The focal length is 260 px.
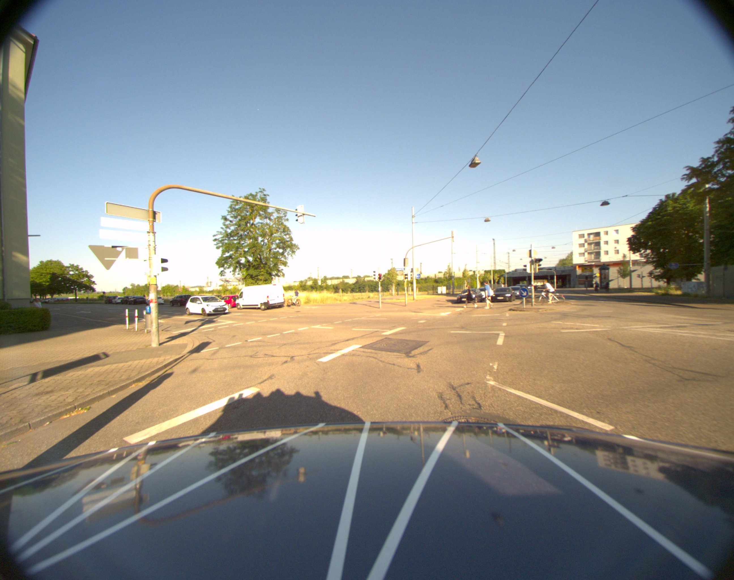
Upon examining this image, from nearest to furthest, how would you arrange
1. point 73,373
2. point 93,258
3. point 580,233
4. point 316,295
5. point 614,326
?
1. point 73,373
2. point 93,258
3. point 614,326
4. point 316,295
5. point 580,233

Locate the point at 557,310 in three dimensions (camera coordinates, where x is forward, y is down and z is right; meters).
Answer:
(15.93, 1.07, 11.68)

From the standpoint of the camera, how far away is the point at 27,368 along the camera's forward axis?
20.5ft

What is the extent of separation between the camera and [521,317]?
12.6 meters

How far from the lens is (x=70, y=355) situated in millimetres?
7598

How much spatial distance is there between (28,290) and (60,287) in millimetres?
87797

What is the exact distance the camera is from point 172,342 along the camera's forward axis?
32.2 feet

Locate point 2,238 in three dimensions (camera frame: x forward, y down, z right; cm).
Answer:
(1367, -286, -1938)

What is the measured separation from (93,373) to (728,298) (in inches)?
1439

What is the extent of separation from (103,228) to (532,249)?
21201 mm

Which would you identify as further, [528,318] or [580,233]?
[580,233]

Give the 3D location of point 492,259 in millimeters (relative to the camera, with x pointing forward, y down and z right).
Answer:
(72645, -9368, 34952)

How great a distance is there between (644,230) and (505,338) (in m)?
46.5

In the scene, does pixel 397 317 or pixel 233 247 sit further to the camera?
pixel 233 247

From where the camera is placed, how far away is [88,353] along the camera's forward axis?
25.7 feet

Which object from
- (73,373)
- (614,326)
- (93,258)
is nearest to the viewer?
(73,373)

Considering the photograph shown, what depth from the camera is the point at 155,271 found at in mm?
7899

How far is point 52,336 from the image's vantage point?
11.8 meters

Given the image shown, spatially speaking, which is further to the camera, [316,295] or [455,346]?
[316,295]

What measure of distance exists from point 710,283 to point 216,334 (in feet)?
120

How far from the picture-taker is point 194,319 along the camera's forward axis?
17.0 metres

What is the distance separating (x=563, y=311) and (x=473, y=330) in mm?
10040

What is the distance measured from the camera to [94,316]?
2277 centimetres
